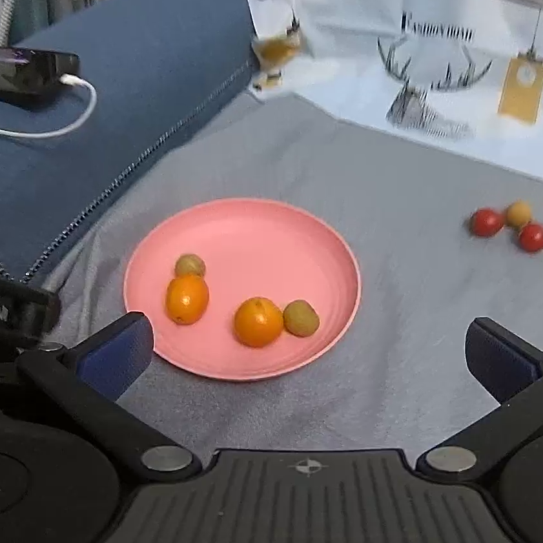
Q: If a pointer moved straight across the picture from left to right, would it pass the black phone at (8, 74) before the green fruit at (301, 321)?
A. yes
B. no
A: A.
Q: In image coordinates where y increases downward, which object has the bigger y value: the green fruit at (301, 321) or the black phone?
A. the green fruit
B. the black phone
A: A.
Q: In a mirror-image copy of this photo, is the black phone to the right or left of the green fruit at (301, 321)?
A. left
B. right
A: B.
